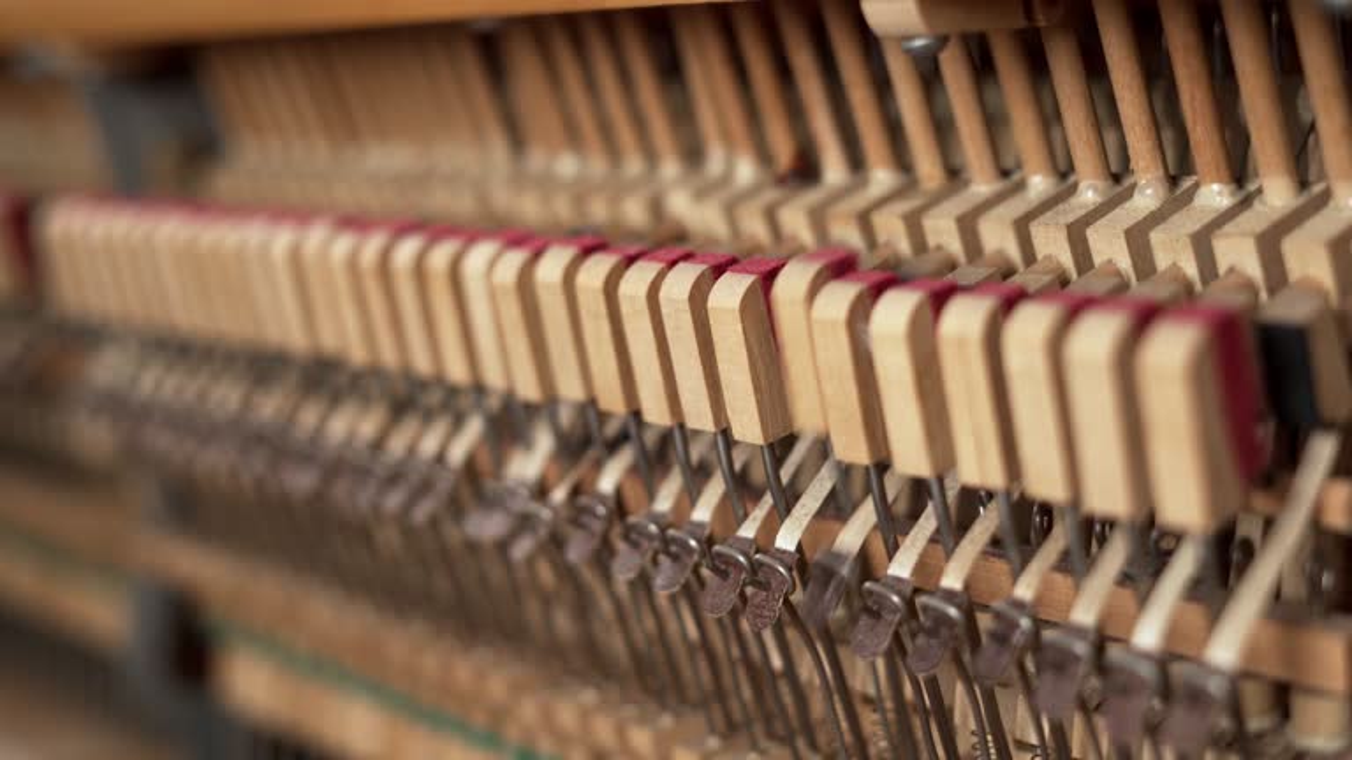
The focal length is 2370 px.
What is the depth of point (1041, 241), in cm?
42.2
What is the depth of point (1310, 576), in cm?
39.5
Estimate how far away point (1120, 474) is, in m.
0.367
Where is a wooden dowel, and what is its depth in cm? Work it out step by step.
Location: (1076, 104)
Edges: (1055, 27), (1095, 182)
Size in the image = √((1095 - 1055)² + (182 - 27)²) = 160 px
Physical size ≈ 2.9 cm
Distance = focal length · physical size / size in the image = 2370 · 2.9 / 160 = 43.0 cm
